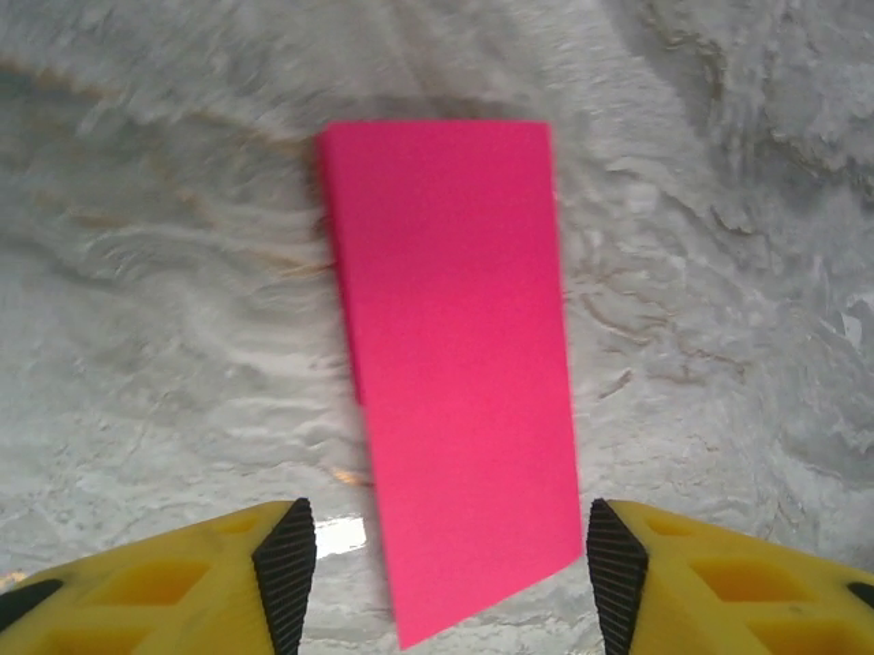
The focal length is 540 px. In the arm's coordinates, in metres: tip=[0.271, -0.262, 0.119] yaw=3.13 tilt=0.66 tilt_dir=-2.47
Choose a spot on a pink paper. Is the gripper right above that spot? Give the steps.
Pink paper: pixel (444, 228)
Spot straight below the gripper: (293, 419)
Offset right in the image ~ 0.050 m
Offset up in the image ~ 0.067 m
Image right, in the arm's axes = (cos(yaw), sin(yaw)) = (cos(3.13), sin(3.13)) = (-1.000, 0.012)
Image up, in the arm's axes = (-sin(yaw), cos(yaw)) = (-0.012, -1.000)
Move = offset right * image right + offset up * image up = 0.050 * (-1.000, 0.012) + 0.067 * (-0.012, -1.000) = (-0.051, -0.066) m
Target = tip + move = (0.271, -0.262) + (-0.051, -0.066) = (0.220, -0.328) m
Length of the move = sqrt((-0.051)**2 + (-0.066)**2) = 0.083 m
Lined up (within 0.02 m)? 0.083 >= 0.02, so no
